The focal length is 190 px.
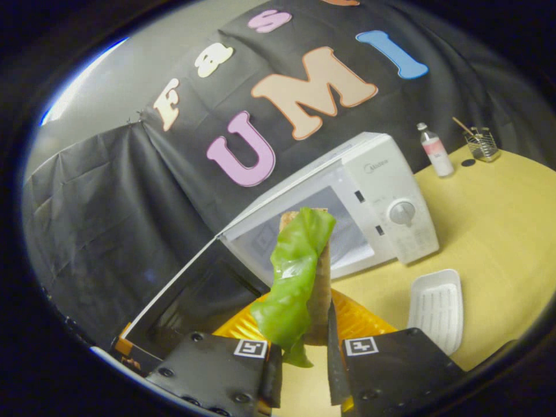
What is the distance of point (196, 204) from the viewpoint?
904 mm

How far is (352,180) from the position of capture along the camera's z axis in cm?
22.8

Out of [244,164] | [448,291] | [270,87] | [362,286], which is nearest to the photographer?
[448,291]

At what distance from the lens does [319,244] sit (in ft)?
0.373

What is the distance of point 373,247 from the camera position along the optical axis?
0.289 metres

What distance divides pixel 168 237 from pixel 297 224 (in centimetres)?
84.7

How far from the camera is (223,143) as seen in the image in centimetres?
70.1

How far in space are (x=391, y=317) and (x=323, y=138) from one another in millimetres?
579

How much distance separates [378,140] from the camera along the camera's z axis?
7.78 inches

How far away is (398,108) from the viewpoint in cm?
41.9

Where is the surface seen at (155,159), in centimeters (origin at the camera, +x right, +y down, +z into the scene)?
(-69.8, -30.9, 84.1)

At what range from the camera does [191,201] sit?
0.907m

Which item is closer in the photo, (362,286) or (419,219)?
(419,219)

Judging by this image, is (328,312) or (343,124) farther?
(343,124)

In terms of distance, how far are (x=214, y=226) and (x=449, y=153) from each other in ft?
3.620

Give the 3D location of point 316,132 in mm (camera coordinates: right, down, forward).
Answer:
(120, -284, 557)

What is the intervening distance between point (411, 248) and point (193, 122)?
934mm

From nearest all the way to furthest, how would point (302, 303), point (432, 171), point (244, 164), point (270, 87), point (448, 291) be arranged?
point (302, 303), point (448, 291), point (432, 171), point (270, 87), point (244, 164)

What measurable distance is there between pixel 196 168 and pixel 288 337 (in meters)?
0.891

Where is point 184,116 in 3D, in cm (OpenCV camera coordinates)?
(-47.3, -50.5, 71.5)

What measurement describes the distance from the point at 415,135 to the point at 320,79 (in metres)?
0.380

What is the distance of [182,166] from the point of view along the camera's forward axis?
84.2 cm

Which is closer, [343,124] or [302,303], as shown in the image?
[302,303]
